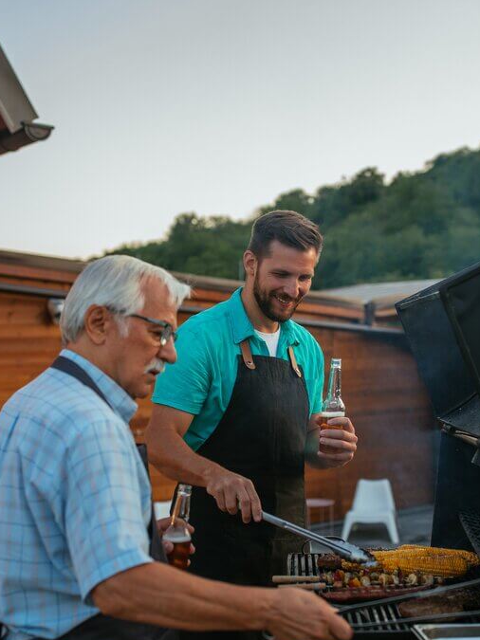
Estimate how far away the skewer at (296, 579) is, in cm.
237.9
